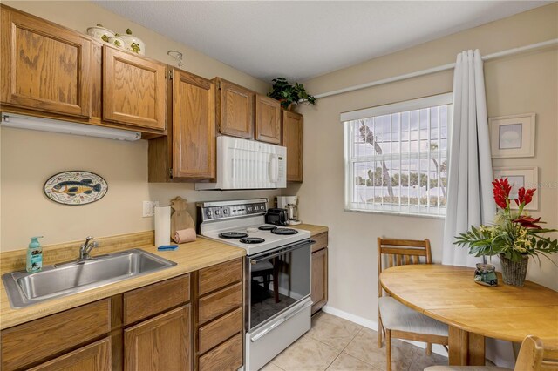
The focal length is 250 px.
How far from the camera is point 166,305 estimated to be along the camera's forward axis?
1.40 m

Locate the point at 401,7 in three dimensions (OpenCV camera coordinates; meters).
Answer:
(0.83, -1.21, 1.71)

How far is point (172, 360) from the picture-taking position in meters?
1.43

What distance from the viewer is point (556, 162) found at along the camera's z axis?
1671 millimetres

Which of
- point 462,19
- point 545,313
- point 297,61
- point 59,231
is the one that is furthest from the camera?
point 297,61

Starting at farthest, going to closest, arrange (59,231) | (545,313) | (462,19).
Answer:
(462,19) → (59,231) → (545,313)

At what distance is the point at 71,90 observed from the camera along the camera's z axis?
136cm

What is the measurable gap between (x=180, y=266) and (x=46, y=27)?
4.68ft

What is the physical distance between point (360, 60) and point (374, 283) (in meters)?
2.18

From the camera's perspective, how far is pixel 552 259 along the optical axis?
1.68m

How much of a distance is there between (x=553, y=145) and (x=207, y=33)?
8.54 feet

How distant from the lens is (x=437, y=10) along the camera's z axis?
1.75 metres

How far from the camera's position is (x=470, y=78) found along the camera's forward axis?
189 centimetres

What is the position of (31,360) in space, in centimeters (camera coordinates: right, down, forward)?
(-96, 68, 98)

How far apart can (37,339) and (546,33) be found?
327cm

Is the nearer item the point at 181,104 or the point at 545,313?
the point at 545,313

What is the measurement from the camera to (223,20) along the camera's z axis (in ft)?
6.11

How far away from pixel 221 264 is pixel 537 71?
2515mm

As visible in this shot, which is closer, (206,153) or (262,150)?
(206,153)

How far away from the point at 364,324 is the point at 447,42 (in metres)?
2.64

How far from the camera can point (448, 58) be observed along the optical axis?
206 centimetres

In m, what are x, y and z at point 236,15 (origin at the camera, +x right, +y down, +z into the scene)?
(-0.30, -1.22, 1.80)

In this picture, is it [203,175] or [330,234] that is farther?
[330,234]
